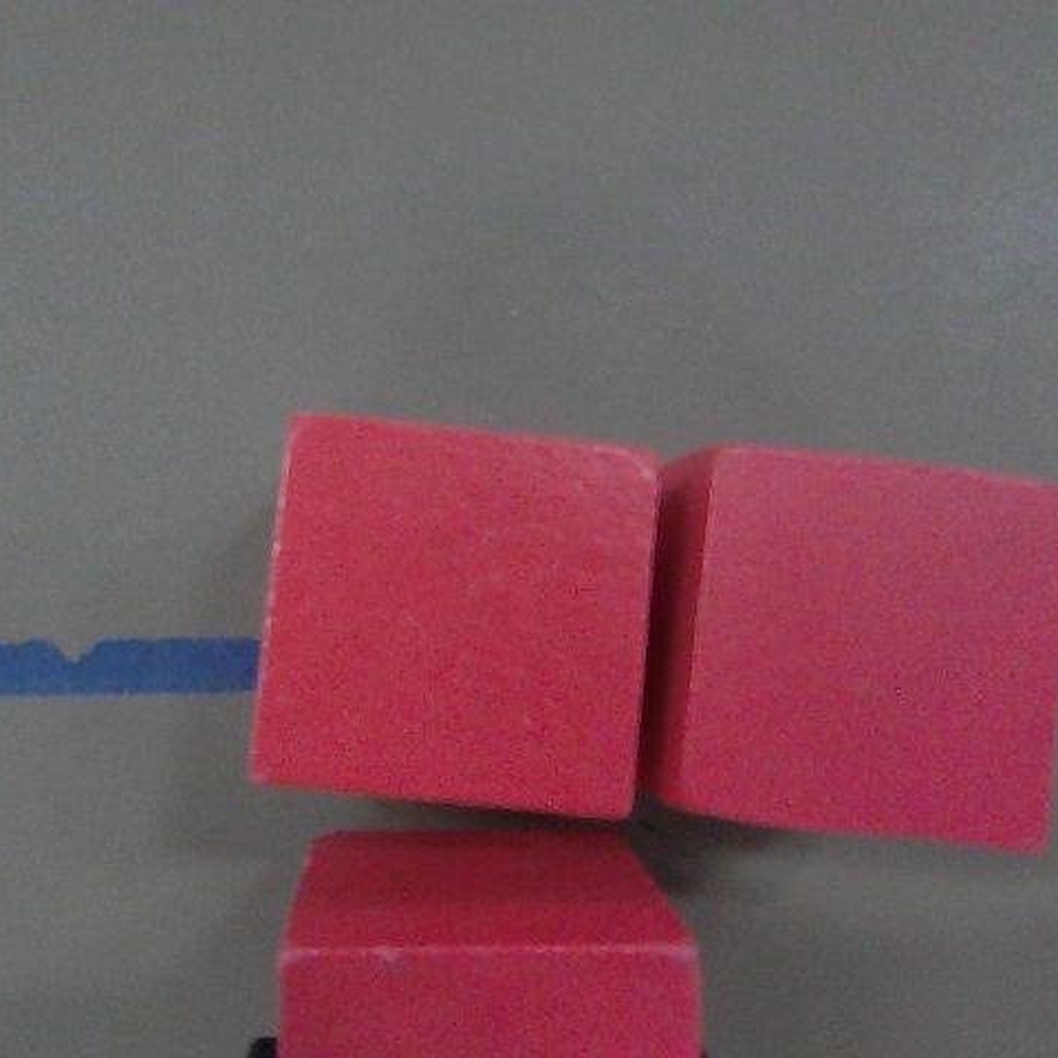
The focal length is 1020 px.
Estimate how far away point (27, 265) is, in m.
0.19
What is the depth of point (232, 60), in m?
0.19
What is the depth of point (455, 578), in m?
0.14
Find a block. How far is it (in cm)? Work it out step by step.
Pixel: (455, 640)
Endpoints: (270, 596), (645, 636)
Size in pixels = sqrt((645 - 270)**2 + (636 - 596)**2) = 377 px
True size ~ 5.0 cm
Distance from the camera = focal length * true size / size in pixels = 1020 * 5.0 / 377 = 13.5 cm
